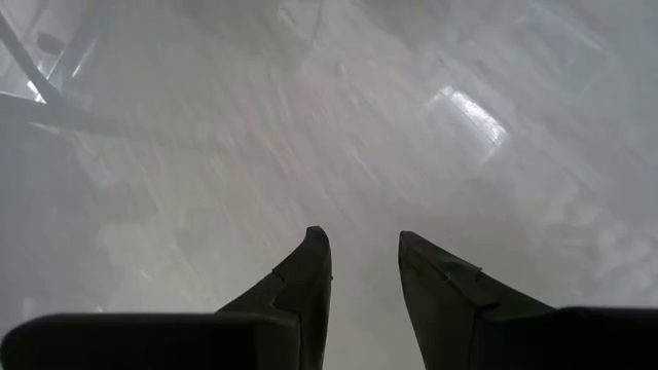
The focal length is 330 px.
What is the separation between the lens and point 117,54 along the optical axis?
0.900 ft

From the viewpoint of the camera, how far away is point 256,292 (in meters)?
0.066

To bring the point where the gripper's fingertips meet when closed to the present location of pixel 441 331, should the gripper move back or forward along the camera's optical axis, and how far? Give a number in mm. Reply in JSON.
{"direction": "back", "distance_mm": 32}

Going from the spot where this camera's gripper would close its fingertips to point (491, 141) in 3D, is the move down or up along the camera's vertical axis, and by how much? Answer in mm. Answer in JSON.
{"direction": "up", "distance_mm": 40}

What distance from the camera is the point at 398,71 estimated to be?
0.585ft

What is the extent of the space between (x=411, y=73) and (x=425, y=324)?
131 mm

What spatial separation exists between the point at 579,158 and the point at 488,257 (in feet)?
0.189

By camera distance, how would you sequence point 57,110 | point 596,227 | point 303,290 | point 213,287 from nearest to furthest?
point 303,290 < point 596,227 < point 213,287 < point 57,110

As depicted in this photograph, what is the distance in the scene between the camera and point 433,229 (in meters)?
0.166

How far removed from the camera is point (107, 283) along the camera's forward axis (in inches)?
10.35

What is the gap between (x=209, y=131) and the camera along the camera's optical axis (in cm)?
23.0

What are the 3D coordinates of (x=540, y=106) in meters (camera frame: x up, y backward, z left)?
(0.036, -0.150, -0.094)

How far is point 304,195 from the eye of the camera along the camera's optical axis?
7.77 inches

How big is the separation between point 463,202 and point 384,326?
7.6 centimetres

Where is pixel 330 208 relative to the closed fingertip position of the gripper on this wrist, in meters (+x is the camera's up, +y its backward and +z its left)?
(0.006, -0.081, 0.012)

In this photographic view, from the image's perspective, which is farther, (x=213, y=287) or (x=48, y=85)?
(x=48, y=85)

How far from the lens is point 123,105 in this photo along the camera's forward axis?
26.8 cm

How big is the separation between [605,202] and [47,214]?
16.11 inches

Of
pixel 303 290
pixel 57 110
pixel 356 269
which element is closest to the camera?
pixel 303 290

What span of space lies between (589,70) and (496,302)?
13.6 cm

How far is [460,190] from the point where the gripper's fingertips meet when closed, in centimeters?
7.6

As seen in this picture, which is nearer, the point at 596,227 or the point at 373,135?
the point at 596,227

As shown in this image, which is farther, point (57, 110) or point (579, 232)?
point (57, 110)

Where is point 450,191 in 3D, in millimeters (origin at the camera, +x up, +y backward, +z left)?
(-3, -164, -58)

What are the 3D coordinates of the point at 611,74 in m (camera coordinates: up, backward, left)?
(0.048, -0.140, -0.118)

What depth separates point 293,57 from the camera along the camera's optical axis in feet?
0.675

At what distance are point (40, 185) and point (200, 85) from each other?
8.13 inches
